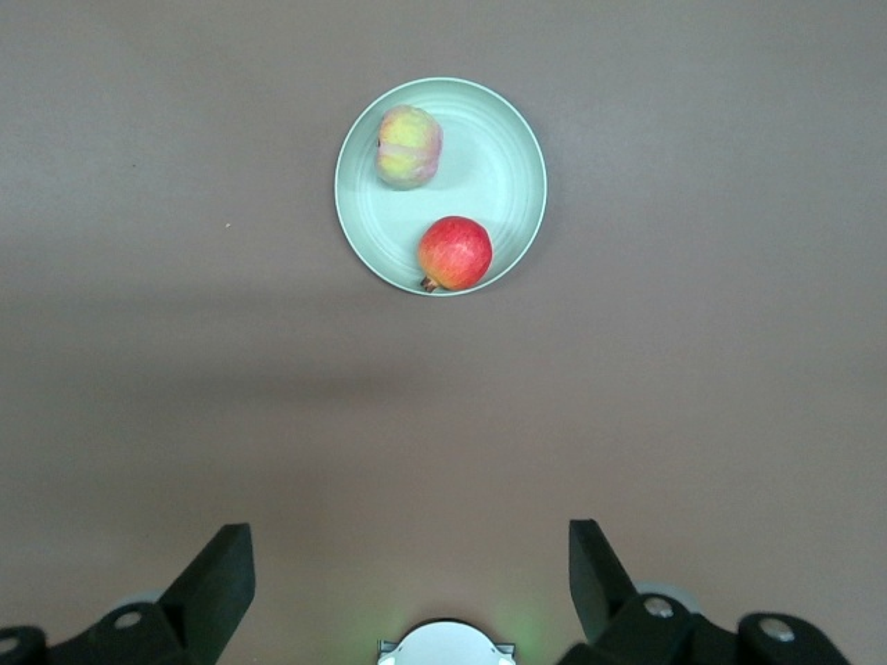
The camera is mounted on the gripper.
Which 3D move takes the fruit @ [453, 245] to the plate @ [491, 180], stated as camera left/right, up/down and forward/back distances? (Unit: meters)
right: 0.04 m; up: 0.08 m; forward: 0.05 m
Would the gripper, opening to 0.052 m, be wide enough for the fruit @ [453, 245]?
no
